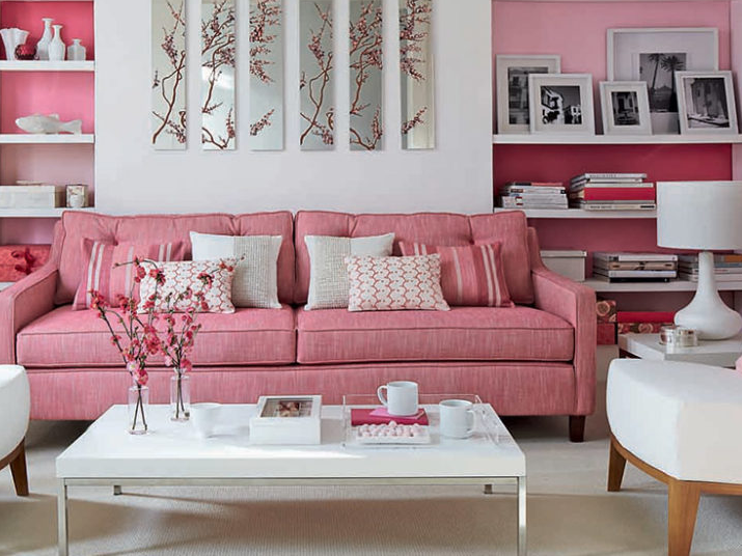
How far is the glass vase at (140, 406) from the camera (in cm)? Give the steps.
Edges: (138, 384), (138, 434)
Physical size ≈ 15.0 cm
Apparent size = 434 − 384 = 50 px
Focal length ≈ 910 px
Depth = focal length × physical size ÷ apparent size = 910 × 15.0 ÷ 50 = 273.0 cm
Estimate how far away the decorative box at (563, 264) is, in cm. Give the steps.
Edges: (540, 255), (587, 255)
Physical size ≈ 24.9 cm
Apparent size = 587 − 540 = 47 px
Depth = focal length × physical size ÷ apparent size = 910 × 24.9 ÷ 47 = 482.1 cm
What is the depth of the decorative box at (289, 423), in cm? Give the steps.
Edges: (249, 421), (321, 421)
Physical size ≈ 19.8 cm
Apparent size = 321 − 249 = 72 px
Depth = focal length × physical size ÷ apparent size = 910 × 19.8 ÷ 72 = 250.2 cm
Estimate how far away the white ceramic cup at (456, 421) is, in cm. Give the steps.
Edges: (456, 399), (456, 439)
Physical size ≈ 11.2 cm
Apparent size = 439 − 399 = 40 px
Depth = focal length × physical size ÷ apparent size = 910 × 11.2 ÷ 40 = 254.8 cm
